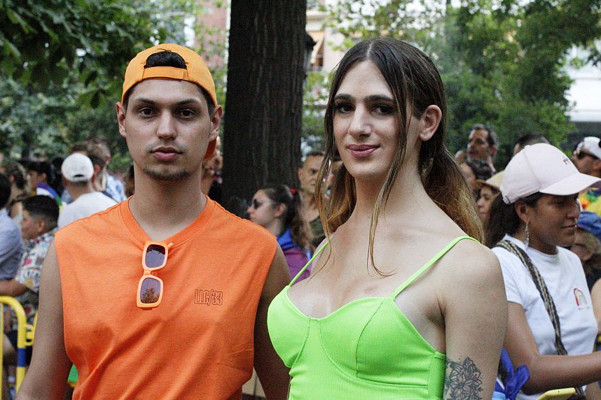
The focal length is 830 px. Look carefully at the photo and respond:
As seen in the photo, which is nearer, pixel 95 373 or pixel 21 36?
pixel 95 373

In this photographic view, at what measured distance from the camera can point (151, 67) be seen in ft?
9.70

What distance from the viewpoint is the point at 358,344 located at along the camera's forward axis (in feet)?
7.53

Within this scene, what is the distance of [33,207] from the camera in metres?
7.32

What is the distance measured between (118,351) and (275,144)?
3879 mm

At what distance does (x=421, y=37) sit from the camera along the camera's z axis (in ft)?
65.5

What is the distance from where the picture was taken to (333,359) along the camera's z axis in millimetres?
2403

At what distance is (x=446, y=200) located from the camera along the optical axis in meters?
2.67

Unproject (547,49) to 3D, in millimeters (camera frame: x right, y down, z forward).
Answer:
(4000, -2445, 13407)

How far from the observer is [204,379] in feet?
8.90

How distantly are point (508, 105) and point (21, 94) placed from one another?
16427 mm

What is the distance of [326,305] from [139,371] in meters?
0.68

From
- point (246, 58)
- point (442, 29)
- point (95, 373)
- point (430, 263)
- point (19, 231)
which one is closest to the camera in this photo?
point (430, 263)

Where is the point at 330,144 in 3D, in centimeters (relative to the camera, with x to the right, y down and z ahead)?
(10, -19, 277)

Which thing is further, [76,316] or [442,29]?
[442,29]

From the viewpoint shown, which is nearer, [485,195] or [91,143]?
[485,195]

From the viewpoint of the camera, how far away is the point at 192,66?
297 centimetres

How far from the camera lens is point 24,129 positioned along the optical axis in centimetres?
2641

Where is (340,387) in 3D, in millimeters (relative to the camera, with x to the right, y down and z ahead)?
(116, 539, 2374)

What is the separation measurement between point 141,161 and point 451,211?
42.8 inches

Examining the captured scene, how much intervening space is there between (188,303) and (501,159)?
1510 centimetres

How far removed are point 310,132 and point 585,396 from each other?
63.1ft

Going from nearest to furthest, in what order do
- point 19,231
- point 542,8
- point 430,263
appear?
point 430,263
point 19,231
point 542,8
